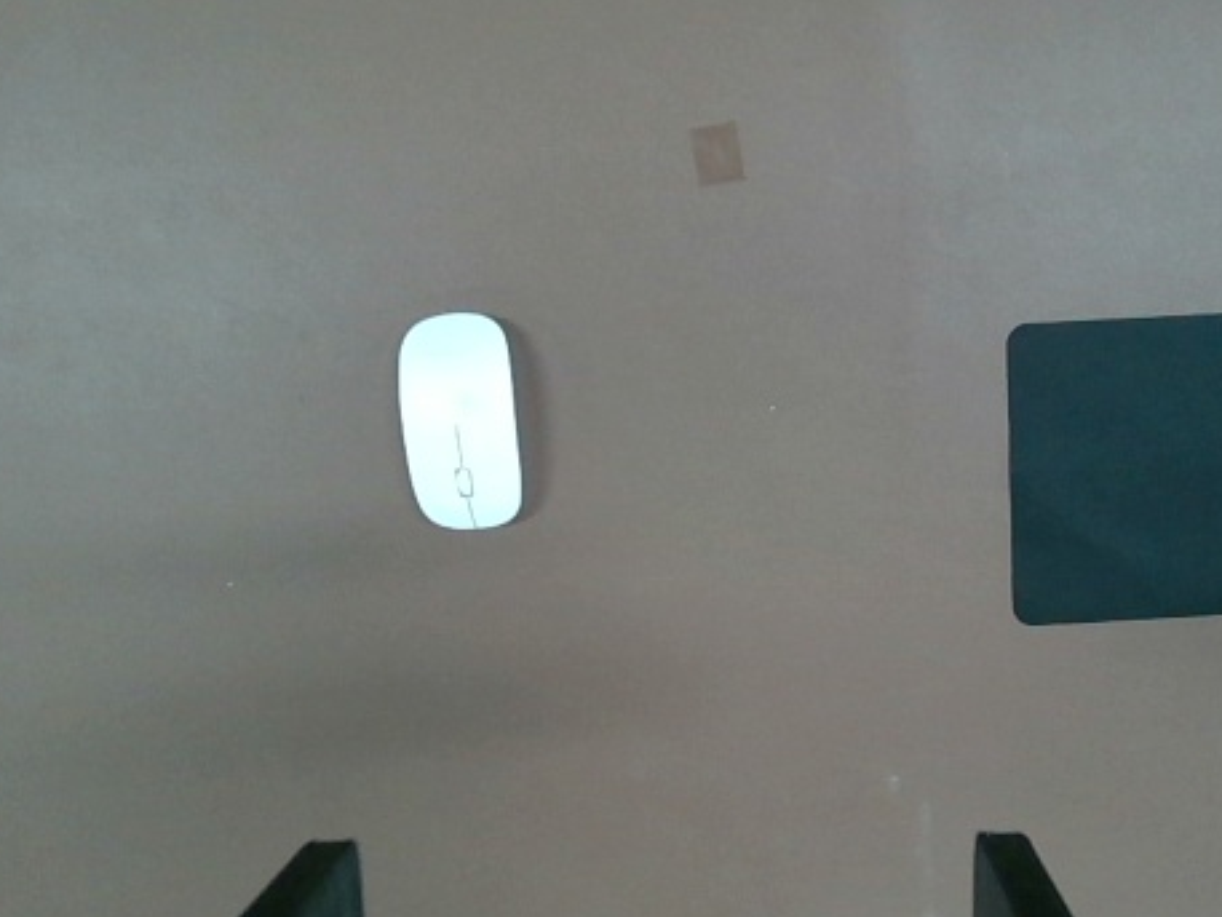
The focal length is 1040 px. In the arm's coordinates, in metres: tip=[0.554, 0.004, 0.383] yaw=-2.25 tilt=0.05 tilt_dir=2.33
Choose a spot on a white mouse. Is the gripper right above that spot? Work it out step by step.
White mouse: pixel (453, 359)
Where the gripper would land: (724, 484)
Offset right in the picture ≈ -0.138 m
Offset up in the picture ≈ 0.069 m
Picture right, in the arm's axes = (cos(yaw), sin(yaw)) = (cos(-2.25), sin(-2.25)) = (-0.628, -0.778)
Picture up, in the arm's axes = (-sin(yaw), cos(yaw)) = (0.778, -0.628)
Move = offset right × picture right + offset up × picture up = -0.138 × (-0.628, -0.778) + 0.069 × (0.778, -0.628) = (0.140, 0.064) m
New position = tip + move = (0.554, 0.004) + (0.140, 0.064) = (0.694, 0.068) m
Distance to move = √(0.140² + 0.064²) = 0.154 m
Lined up (within 0.02 m)? 0.154 ≥ 0.02, so no
